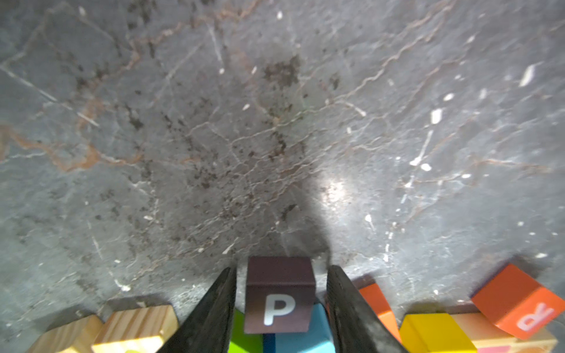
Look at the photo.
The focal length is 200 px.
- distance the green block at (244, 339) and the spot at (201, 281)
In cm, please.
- 3.4 centimeters
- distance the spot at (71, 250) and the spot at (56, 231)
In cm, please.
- 0.9 centimeters
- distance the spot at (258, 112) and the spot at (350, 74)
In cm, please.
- 3.4 centimeters
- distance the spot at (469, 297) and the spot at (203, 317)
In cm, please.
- 14.5 centimeters
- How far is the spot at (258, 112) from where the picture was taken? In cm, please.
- 7.0 centimeters
